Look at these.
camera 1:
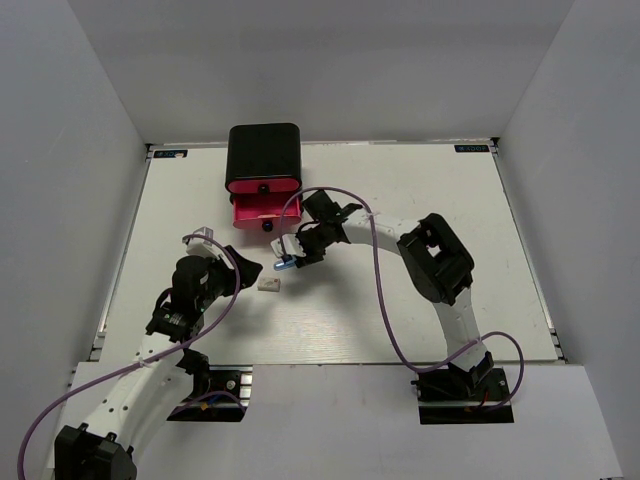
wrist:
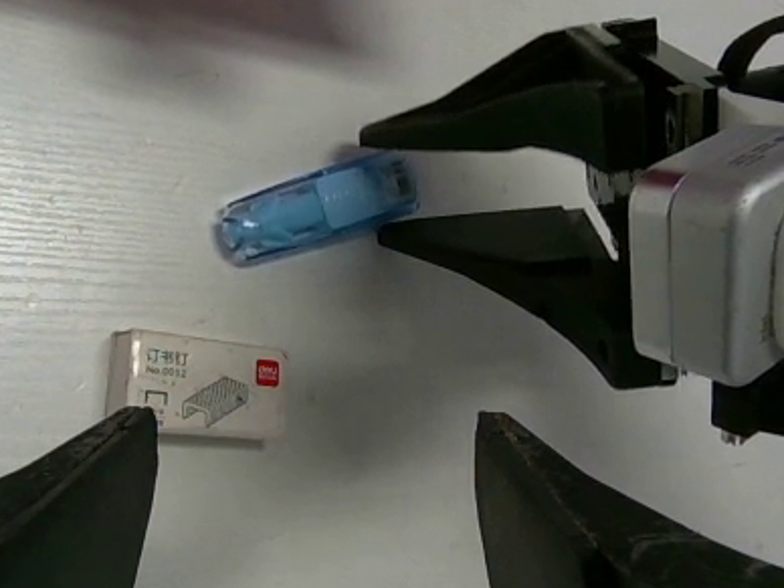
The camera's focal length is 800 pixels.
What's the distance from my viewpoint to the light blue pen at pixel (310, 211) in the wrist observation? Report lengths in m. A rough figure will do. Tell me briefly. Roughly 0.27m.
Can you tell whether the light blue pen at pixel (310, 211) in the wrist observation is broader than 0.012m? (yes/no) Yes
